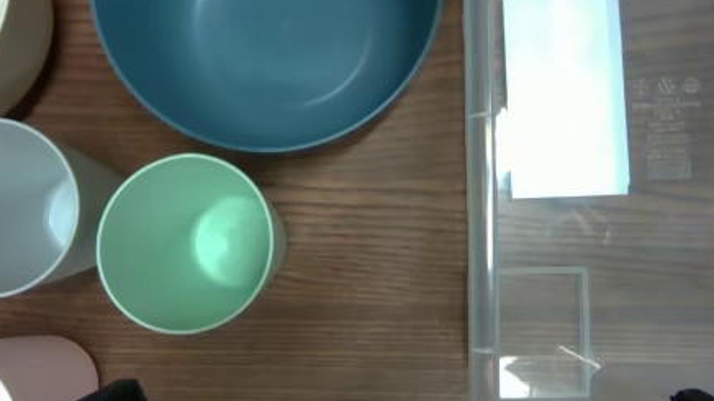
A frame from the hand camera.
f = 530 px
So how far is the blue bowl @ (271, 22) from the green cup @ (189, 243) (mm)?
138 mm

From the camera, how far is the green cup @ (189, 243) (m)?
0.311 m

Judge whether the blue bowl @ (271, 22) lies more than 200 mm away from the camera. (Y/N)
Y

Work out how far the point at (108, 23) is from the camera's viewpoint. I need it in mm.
271 mm

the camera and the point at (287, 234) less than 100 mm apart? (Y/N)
N

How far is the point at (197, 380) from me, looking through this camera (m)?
0.316 m

